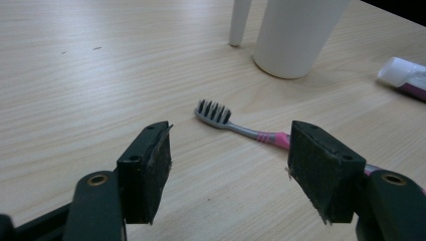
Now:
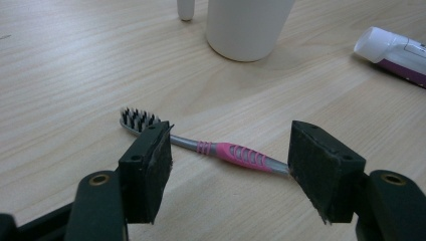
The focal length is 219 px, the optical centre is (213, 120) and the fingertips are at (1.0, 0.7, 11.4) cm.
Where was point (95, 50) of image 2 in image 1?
[164, 62]
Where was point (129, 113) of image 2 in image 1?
[204, 104]
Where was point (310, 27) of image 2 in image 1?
[338, 58]
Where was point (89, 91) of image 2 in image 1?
[163, 90]
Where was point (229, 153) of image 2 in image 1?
[286, 140]
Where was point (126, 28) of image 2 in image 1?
[187, 48]
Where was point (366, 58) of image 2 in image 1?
[389, 83]
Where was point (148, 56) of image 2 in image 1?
[207, 69]
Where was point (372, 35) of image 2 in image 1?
[394, 64]
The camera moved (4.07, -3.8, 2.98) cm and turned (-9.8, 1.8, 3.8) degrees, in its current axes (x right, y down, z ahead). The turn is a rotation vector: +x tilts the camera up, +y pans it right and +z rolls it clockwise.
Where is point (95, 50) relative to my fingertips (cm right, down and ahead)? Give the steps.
In image 1: (164, 62)
Lens distortion: small
With the camera's turn undone = (164, 62) rotated by (9.8, -1.8, -3.8) degrees = (148, 23)
Shift in x = 148 - 95 = 53 px
Pixels from centre = 148 - 213 = -65 px
Depth = (focal length × move right - pixels from centre × move ahead) / shift = (219 × 4.07 - (-65) × 2.98) / 53 = (891.33 - (-193.7)) / 53 = 1085.03 / 53 = 20.5 cm
Right of the camera = (x - centre x) × depth / focal length = (95 - 213) × 20.5 / 219 = -11.0 cm
Down from the camera = (y - centre y) × depth / focal length = (50 - 120) × 20.5 / 219 = -6.6 cm
From the fingertips = (right, down, depth) - fingertips = (-11.0, -6.6, 20.5) - (1.0, 0.7, 11.4) = (-12.0, -7.3, 9.1) cm
Between the fingers? no
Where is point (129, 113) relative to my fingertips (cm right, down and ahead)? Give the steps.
In image 1: (204, 104)
Lens distortion: small
With the camera's turn undone = (204, 104) rotated by (9.8, -1.8, -3.8) degrees = (194, 66)
Shift in x = 194 - 129 = 65 px
Pixels from centre = 194 - 213 = -19 px
Depth = (focal length × move right - pixels from centre × move ahead) / shift = (219 × 4.07 - (-19) × 2.98) / 65 = (891.33 - (-56.62)) / 65 = 947.95 / 65 = 14.6 cm
Right of the camera = (x - centre x) × depth / focal length = (129 - 213) × 14.6 / 219 = -5.6 cm
Down from the camera = (y - centre y) × depth / focal length = (113 - 120) × 14.6 / 219 = -0.5 cm
From the fingertips = (right, down, depth) - fingertips = (-5.6, -0.5, 14.6) - (1.0, 0.7, 11.4) = (-6.6, -1.2, 3.2) cm
Between the fingers? no
